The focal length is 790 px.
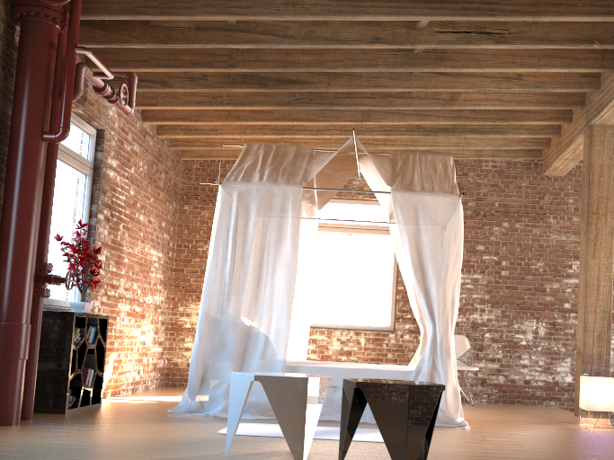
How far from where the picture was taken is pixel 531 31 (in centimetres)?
673

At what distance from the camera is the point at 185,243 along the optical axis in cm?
1101

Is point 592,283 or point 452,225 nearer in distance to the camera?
point 452,225

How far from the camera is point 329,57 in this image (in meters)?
7.47

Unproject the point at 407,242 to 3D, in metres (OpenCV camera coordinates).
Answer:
(0.92, 0.11, 7.22)

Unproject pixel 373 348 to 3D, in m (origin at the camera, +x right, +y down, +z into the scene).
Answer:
(0.90, 1.59, 10.56)

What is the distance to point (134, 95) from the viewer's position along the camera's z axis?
7844mm

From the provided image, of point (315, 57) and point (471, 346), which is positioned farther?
point (471, 346)

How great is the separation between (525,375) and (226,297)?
497cm

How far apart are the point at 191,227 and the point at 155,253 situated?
100 centimetres

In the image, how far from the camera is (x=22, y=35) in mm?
6159

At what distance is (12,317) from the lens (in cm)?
586

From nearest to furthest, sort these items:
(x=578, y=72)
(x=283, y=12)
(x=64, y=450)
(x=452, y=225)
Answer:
(x=64, y=450) < (x=283, y=12) < (x=452, y=225) < (x=578, y=72)

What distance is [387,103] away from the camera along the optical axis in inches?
337

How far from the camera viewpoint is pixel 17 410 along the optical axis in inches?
230

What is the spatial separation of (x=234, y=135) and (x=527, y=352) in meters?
4.77

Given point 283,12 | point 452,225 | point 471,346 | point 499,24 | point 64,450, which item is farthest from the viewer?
point 471,346

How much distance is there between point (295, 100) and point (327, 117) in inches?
25.9

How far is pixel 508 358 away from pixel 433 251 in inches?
152

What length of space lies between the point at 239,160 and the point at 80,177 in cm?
150

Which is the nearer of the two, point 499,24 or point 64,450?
point 64,450

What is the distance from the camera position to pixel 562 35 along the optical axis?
22.0 feet

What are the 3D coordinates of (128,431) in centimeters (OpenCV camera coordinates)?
(-125, 143, 569)
